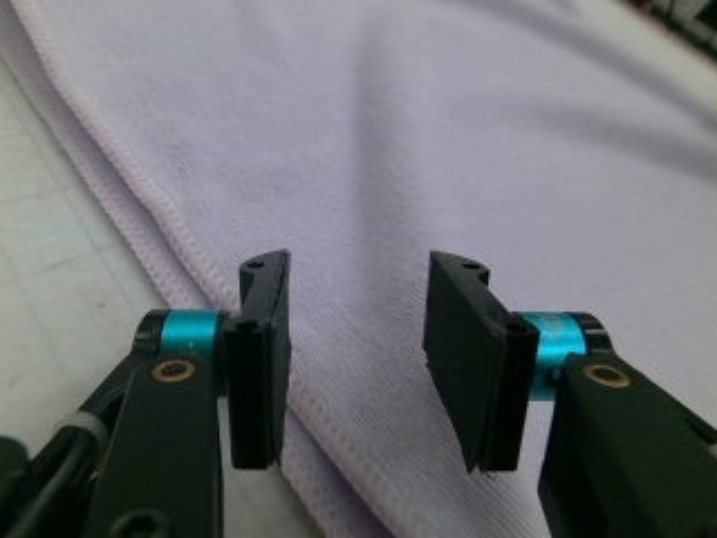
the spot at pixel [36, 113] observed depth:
0.14 metres
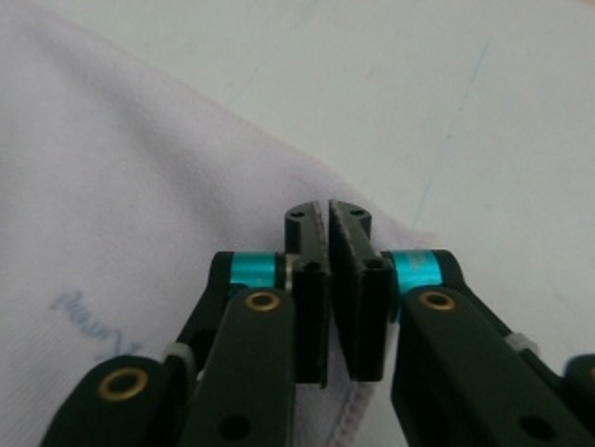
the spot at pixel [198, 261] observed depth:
0.11 metres
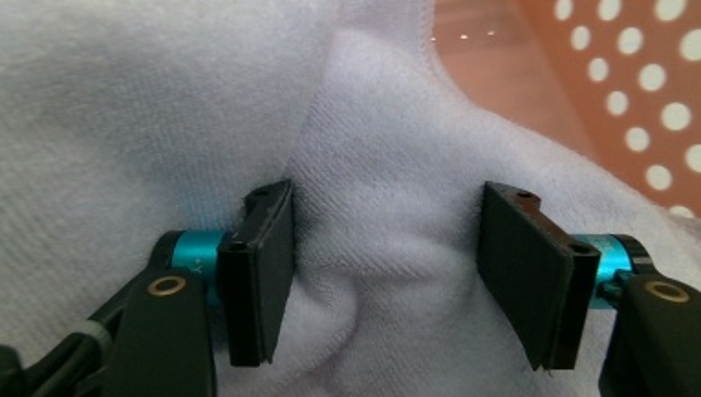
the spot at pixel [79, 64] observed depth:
0.09 metres
